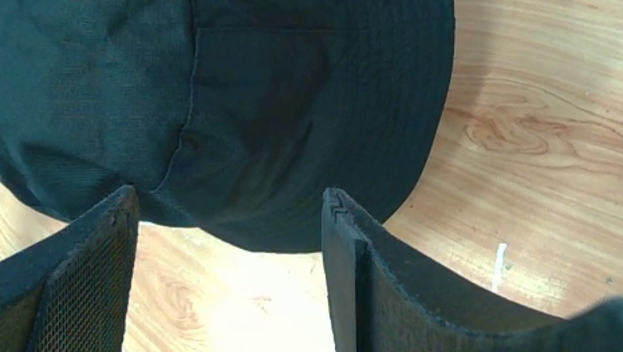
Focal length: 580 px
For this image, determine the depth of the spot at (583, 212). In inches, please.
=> 12.0 in
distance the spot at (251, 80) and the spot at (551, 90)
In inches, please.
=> 7.7 in
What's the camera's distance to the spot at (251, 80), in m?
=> 0.197 m
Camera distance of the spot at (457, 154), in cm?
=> 34.3 cm
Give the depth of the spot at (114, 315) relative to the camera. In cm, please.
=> 12.2 cm
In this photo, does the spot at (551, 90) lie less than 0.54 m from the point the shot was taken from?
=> yes
